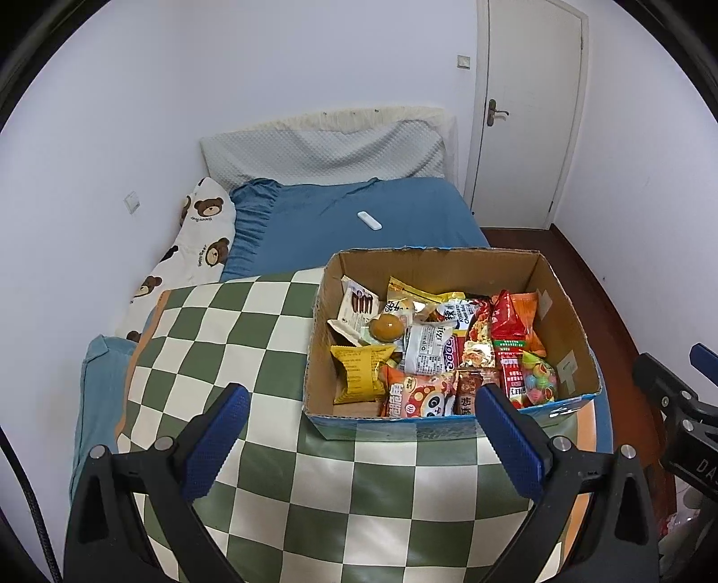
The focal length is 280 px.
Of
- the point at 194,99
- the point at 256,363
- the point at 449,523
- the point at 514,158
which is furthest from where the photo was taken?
the point at 514,158

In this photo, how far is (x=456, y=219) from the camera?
1.254 metres

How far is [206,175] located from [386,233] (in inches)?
48.31

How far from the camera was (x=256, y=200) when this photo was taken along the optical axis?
4.695 ft

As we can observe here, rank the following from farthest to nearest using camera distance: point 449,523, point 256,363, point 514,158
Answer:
1. point 514,158
2. point 256,363
3. point 449,523

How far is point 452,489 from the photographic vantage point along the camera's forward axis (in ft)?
0.878

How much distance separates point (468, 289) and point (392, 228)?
0.845 m

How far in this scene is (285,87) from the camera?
1.153 meters

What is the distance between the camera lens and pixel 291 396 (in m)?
0.367

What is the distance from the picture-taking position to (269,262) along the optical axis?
1.120 m

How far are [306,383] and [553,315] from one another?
0.354m

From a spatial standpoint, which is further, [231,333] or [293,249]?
[293,249]

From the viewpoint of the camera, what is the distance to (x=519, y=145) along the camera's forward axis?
1.445 meters

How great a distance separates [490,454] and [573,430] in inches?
5.62

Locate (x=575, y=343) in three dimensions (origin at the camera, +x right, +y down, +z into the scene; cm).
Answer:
(28.4, 5.2, 28.0)

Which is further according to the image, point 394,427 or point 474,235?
point 474,235

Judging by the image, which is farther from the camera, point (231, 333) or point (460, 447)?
point (231, 333)

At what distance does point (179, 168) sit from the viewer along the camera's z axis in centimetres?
114.2

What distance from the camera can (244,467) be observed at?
0.305 metres

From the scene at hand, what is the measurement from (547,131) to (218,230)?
219.6 cm

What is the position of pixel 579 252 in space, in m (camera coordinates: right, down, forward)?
(1.750, -0.415, 1.663)

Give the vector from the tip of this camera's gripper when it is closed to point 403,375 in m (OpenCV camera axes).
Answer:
(0.052, 0.051, 0.194)

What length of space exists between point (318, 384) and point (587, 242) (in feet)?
7.388

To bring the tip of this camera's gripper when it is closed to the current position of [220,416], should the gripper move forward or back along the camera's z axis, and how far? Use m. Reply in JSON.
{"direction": "back", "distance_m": 0.048}

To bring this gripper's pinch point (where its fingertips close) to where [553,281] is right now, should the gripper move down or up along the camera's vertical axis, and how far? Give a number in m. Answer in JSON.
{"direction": "up", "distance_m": 0.068}

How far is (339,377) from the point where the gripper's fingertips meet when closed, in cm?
24.9

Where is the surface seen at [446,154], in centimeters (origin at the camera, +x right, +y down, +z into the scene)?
(53.5, -92.9, 146.7)
